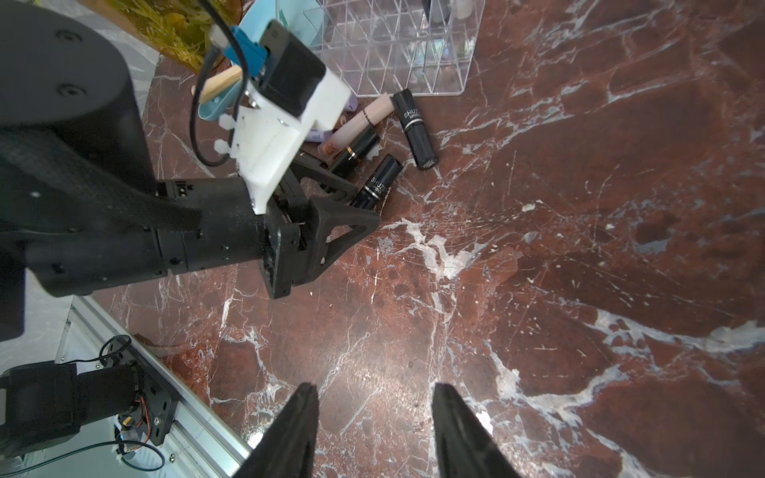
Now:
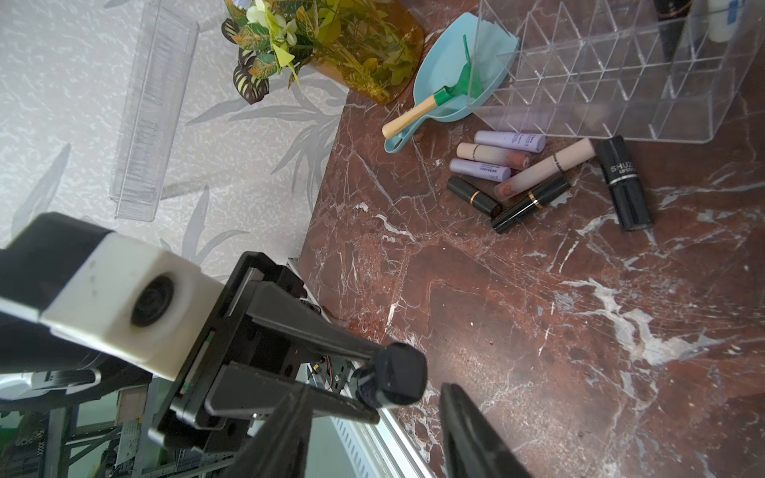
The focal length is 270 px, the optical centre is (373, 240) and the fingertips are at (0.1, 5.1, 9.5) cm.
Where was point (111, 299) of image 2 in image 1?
out of view
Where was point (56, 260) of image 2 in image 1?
out of view
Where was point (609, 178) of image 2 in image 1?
[405, 126]
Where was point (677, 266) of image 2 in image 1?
[455, 192]
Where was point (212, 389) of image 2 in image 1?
out of view
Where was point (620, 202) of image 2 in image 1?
[413, 143]
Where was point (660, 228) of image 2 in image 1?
[442, 164]
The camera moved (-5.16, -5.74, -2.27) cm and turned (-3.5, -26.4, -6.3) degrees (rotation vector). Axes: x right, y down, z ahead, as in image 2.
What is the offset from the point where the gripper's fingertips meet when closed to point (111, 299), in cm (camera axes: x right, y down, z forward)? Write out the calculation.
In image 1: out of view, so can't triangulate
Depth: about 8.4 cm
Right of the camera = (x - centre x) * depth / focal length = (111 - 373) * 8.4 / 270 = -8.2 cm
Down from the camera = (y - centre y) * depth / focal length = (299 - 240) * 8.4 / 270 = 1.8 cm
Offset = (right, down, depth) - fingertips = (-8.2, 1.8, 8.4) - (0.1, 5.1, 9.5) = (-8.3, -3.3, -1.1) cm
Between the fingers? no
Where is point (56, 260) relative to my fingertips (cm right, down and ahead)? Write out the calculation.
In image 1: out of view, so can't triangulate
Depth: about 8.2 cm
Right of the camera = (x - centre x) * depth / focal length = (56 - 373) * 8.2 / 270 = -9.6 cm
Down from the camera = (y - centre y) * depth / focal length = (260 - 240) * 8.2 / 270 = 0.6 cm
Offset = (right, down, depth) - fingertips = (-9.6, 0.6, 8.2) - (0.1, 5.1, 9.5) = (-9.7, -4.5, -1.3) cm
Between the fingers? no
